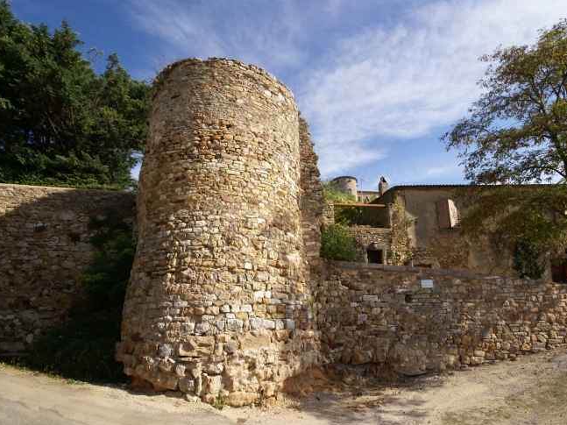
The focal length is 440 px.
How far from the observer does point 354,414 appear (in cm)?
724

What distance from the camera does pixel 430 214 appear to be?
1899 centimetres

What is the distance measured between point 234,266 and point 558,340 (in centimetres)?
798

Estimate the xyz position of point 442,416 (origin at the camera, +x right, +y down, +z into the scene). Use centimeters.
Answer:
(269, 344, 726)

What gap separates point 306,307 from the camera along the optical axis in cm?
825

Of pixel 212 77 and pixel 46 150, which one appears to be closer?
pixel 212 77

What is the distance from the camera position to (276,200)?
8.34m

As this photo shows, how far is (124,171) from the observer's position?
18.3 meters

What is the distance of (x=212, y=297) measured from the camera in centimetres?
695

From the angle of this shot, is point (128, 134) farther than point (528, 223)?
Yes

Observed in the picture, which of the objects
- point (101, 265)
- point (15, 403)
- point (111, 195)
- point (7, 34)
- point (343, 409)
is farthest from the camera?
point (7, 34)

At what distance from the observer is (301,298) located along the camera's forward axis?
816 centimetres

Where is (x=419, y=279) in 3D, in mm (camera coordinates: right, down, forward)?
(3099, 1538, 9859)

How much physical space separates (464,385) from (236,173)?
19.9 ft

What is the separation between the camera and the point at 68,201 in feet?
35.4

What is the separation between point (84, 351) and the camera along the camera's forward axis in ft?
25.1

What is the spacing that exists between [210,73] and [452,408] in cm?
762

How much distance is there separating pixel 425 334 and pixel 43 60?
15.9m

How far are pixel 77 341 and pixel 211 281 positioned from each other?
3.09m

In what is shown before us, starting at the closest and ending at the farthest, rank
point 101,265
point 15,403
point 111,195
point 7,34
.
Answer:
point 15,403
point 101,265
point 111,195
point 7,34

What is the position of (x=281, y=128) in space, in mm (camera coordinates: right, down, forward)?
(-33, -1739, 9031)

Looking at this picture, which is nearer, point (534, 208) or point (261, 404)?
point (261, 404)

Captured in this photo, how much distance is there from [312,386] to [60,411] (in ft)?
13.4
